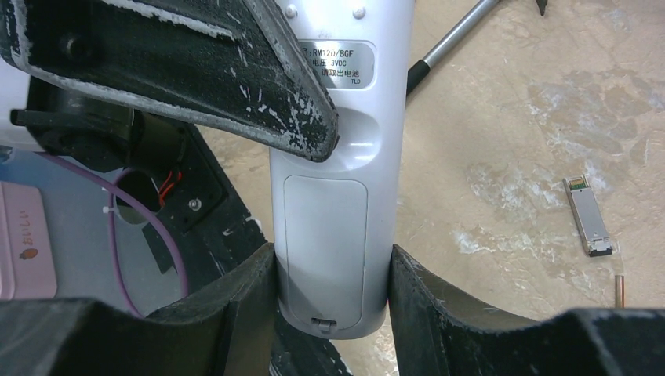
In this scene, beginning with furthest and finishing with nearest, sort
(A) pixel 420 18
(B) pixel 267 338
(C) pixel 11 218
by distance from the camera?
(C) pixel 11 218 → (A) pixel 420 18 → (B) pixel 267 338

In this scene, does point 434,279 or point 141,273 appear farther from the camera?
point 141,273

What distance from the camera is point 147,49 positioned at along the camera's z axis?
83 millimetres

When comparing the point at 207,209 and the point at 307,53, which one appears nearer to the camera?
the point at 307,53

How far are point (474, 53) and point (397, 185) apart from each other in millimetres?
244

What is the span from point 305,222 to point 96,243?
42.9 cm

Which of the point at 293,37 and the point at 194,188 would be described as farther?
the point at 194,188

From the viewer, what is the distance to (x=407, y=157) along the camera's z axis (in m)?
0.302

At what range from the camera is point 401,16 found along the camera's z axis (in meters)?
0.090

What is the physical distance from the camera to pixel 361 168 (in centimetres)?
10.3

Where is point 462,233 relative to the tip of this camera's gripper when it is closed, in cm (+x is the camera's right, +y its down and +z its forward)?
(10.1, 0.6, 12.4)

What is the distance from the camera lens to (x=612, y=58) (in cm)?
25.9

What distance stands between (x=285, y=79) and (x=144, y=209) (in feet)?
0.930

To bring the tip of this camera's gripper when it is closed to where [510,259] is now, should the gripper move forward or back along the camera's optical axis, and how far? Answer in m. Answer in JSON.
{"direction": "forward", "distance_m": 0.108}

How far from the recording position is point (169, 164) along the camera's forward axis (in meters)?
0.381

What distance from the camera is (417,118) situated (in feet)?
1.002

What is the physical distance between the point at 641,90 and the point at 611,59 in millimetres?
32

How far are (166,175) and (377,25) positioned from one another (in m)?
0.365

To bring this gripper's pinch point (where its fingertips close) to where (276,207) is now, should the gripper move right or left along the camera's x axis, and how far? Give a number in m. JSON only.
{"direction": "left", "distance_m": 0.019}

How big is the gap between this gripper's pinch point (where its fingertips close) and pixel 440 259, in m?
0.154

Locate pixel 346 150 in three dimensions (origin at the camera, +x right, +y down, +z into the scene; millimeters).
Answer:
(2, -13, 102)

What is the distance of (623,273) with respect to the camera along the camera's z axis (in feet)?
0.754

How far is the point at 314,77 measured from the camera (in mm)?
85

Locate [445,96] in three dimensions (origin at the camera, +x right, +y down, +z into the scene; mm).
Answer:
(95, -85, 300)

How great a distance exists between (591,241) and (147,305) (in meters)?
0.419

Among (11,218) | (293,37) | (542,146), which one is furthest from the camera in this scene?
(11,218)

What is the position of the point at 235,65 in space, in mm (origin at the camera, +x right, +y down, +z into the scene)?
(-24, -30, 80)
